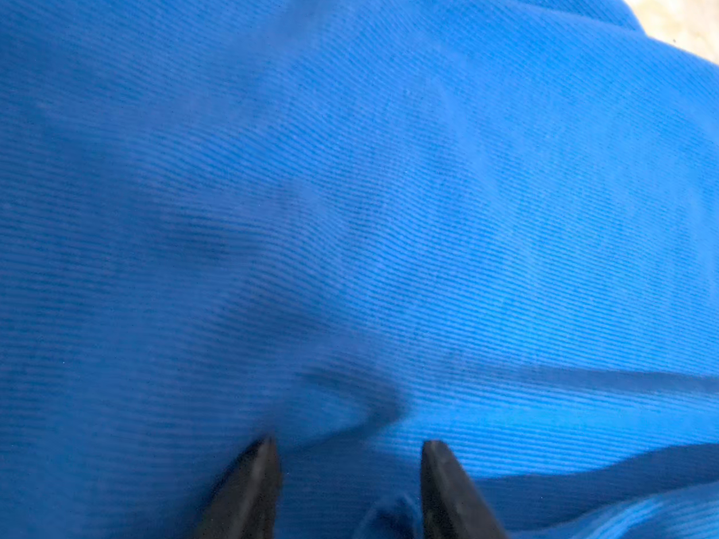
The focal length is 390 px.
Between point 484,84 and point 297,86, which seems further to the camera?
point 484,84

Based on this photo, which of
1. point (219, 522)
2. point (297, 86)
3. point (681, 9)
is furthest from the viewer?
point (681, 9)

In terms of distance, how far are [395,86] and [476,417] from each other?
90mm

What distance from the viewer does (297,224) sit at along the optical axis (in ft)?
0.32

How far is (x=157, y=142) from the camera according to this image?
0.286ft

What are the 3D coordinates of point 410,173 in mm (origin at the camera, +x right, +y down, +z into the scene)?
(14, -25, 107)

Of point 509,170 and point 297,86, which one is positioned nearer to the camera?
point 297,86

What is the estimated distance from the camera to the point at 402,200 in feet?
0.35

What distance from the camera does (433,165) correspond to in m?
0.11

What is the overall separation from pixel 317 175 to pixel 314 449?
0.07m

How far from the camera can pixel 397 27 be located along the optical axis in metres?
0.11

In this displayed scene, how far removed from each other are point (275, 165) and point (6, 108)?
0.190 feet

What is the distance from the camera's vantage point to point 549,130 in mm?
129

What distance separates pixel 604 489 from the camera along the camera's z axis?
0.13 meters

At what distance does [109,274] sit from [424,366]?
0.263 ft

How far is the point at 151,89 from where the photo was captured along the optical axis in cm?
8.9

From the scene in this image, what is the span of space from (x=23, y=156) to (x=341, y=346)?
0.268 ft

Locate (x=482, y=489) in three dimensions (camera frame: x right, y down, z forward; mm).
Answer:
(35, 58, 116)

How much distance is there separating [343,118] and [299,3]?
3.3cm

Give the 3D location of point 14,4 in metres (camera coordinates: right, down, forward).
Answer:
(-0.075, -0.054, 0.078)

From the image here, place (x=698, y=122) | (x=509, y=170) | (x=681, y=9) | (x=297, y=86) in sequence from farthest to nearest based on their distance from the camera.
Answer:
(x=681, y=9), (x=698, y=122), (x=509, y=170), (x=297, y=86)

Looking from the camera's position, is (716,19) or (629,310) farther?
(716,19)

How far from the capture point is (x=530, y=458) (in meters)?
0.12
